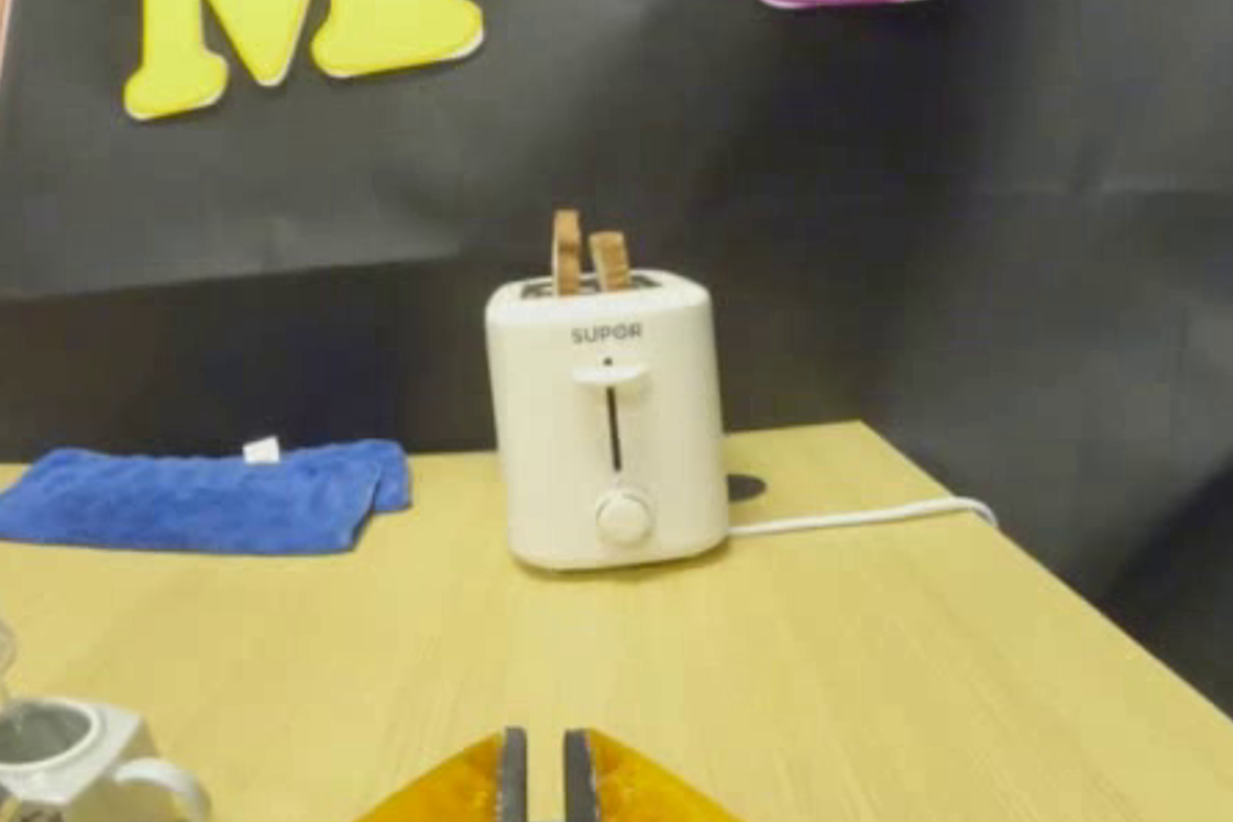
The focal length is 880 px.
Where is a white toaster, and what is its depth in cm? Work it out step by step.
Position in the image: (608, 373)
Opposite edges: (497, 429), (719, 411)
Size in pixels = √((719 − 497)² + (429 − 411)²) = 223 px
Real size ≈ 12.3 cm
Distance from the camera = focal length × real size ÷ size in pixels = 880 × 12.3 ÷ 223 = 48.5 cm
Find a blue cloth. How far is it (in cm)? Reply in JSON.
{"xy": [92, 497], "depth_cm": 61.2}
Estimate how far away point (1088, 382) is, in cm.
60.6
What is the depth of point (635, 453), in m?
0.47
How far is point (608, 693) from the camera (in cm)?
34.8
